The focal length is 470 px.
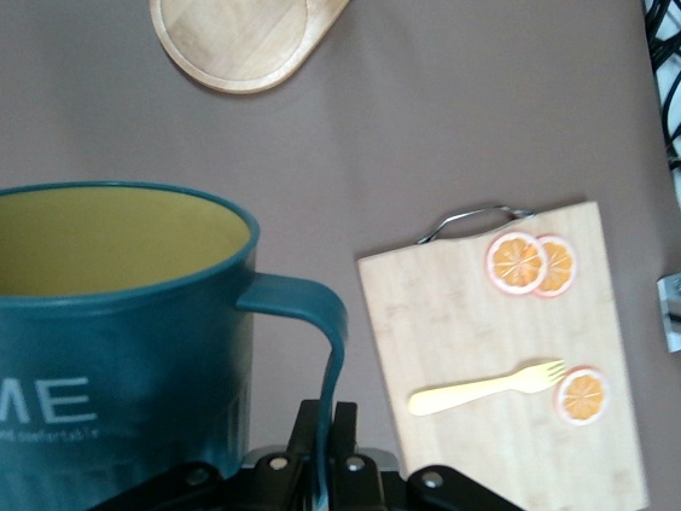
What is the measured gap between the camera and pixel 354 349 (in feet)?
1.45

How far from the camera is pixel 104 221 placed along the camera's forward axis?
15.3 cm

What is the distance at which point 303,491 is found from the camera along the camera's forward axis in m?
0.12

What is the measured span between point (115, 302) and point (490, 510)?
0.09 meters

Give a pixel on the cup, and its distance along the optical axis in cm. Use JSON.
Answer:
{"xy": [100, 350], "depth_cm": 9.4}

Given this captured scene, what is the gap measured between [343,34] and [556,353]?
36.0 centimetres

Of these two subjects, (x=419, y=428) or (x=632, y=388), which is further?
(x=632, y=388)

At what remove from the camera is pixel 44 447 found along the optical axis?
98 mm

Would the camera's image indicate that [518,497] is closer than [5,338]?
No

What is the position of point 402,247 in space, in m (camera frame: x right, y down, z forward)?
(0.059, -0.008, 0.440)

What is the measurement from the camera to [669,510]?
0.49m

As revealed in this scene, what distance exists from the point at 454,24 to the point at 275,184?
22.0cm

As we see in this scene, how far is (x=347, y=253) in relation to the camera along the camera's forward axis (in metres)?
0.43

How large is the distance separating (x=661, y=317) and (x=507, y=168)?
0.748 ft

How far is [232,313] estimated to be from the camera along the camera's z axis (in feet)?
0.38

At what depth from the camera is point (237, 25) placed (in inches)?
15.78

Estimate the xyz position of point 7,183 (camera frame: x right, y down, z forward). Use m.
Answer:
(-0.280, -0.061, 0.404)

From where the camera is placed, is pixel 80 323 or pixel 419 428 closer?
pixel 80 323
